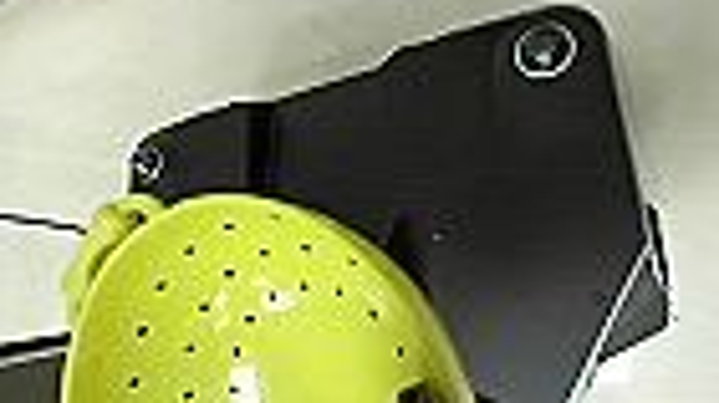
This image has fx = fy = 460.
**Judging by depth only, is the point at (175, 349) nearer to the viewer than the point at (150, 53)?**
Yes

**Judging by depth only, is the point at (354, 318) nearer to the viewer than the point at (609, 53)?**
Yes

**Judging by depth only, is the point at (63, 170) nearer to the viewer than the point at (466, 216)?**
No

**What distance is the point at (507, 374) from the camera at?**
39.1 centimeters

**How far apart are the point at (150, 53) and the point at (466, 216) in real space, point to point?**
86.1 centimeters

